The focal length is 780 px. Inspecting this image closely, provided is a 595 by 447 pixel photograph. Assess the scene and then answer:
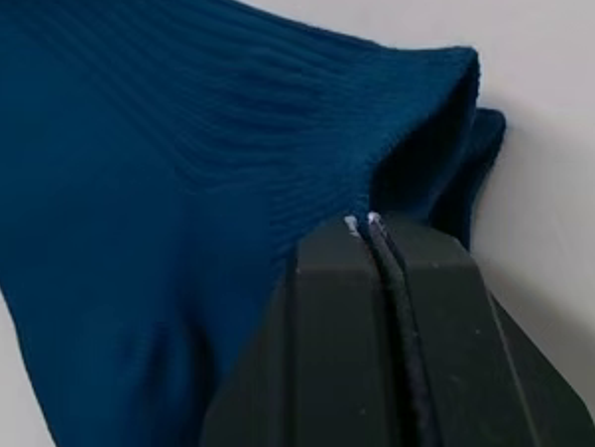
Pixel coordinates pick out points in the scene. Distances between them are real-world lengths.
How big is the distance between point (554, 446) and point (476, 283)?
1.7cm

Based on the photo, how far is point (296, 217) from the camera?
0.448 feet

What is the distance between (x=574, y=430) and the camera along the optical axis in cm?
6.4

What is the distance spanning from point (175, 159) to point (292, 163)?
3.0 centimetres

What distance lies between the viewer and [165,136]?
16.5cm

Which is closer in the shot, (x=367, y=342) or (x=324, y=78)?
(x=367, y=342)

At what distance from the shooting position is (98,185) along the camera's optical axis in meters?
0.169

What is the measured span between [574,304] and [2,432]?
0.122 meters

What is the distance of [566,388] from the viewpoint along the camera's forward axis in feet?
0.220

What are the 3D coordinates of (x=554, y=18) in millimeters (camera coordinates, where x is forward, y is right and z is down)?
(154, 52, -41)

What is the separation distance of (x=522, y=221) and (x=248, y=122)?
5.6cm

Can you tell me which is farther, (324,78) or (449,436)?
(324,78)

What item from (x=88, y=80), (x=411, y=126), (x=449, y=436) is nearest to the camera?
(x=449, y=436)

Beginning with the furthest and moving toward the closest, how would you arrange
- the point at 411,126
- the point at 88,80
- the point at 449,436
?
the point at 88,80 → the point at 411,126 → the point at 449,436

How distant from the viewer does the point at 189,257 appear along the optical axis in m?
0.152

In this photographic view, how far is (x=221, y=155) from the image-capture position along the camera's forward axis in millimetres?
155

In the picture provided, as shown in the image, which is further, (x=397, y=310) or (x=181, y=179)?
(x=181, y=179)

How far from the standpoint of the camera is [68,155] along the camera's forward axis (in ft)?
0.574

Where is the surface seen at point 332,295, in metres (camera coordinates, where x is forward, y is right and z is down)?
(0.072, 0.003, 0.006)

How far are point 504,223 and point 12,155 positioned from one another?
0.113 metres

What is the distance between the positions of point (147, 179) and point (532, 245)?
79mm

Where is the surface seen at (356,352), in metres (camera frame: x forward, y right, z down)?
(0.067, 0.005, 0.011)

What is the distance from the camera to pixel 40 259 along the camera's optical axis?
0.562ft
